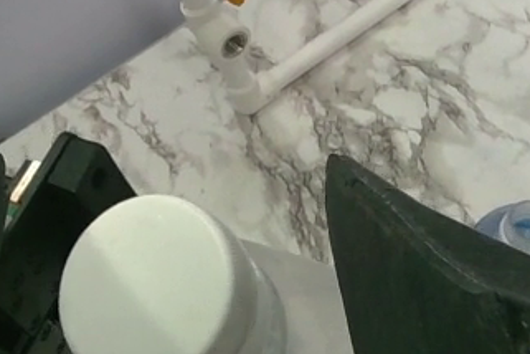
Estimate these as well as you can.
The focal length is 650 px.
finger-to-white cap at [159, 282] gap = 0.024 meters
